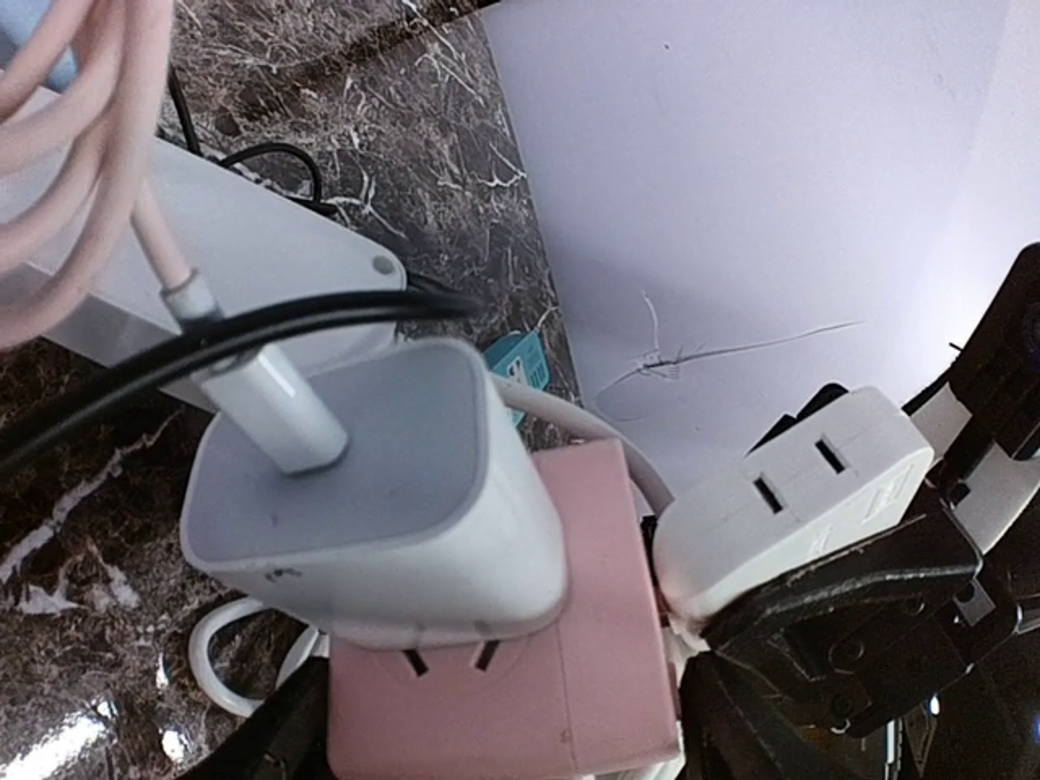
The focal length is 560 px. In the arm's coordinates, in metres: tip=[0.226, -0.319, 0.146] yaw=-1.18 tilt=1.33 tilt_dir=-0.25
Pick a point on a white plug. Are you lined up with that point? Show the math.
White plug: pixel (836, 480)
Spot straight below the gripper: (130, 641)
Error right in the image ≈ -0.008 m, ignoring height (the point only appears right of the landing spot because of the viewpoint)
Error up in the image ≈ 0.028 m
Image right, in the arm's axes = (cos(yaw), sin(yaw)) = (cos(-1.18), sin(-1.18)) = (0.381, -0.925)
Image up, in the arm's axes = (-sin(yaw), cos(yaw)) = (0.925, 0.381)
Move = error right × image right + error up × image up = -0.008 × (0.381, -0.925) + 0.028 × (0.925, 0.381) = (0.023, 0.018) m
New position = tip + move = (0.226, -0.319) + (0.023, 0.018) = (0.249, -0.301) m
Length of the move = √(0.023² + 0.018²) = 0.029 m
Lined up (within 0.02 m)? 0.029 ≥ 0.02, so no
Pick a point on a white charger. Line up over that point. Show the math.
White charger: pixel (420, 543)
Spot straight below the gripper: (130, 641)
Error right in the image ≈ -0.054 m, ignoring height (the point only appears right of the landing spot because of the viewpoint)
Error up in the image ≈ 0.017 m
Image right, in the arm's axes = (cos(yaw), sin(yaw)) = (cos(-1.18), sin(-1.18)) = (0.381, -0.925)
Image up, in the arm's axes = (-sin(yaw), cos(yaw)) = (0.925, 0.381)
Move = error right × image right + error up × image up = -0.054 × (0.381, -0.925) + 0.017 × (0.925, 0.381) = (-0.005, 0.056) m
New position = tip + move = (0.226, -0.319) + (-0.005, 0.056) = (0.221, -0.263) m
Length of the move = √((-0.005)² + 0.056²) = 0.056 m
Lined up already (within 0.02 m)? 0.056 ≥ 0.02, so no
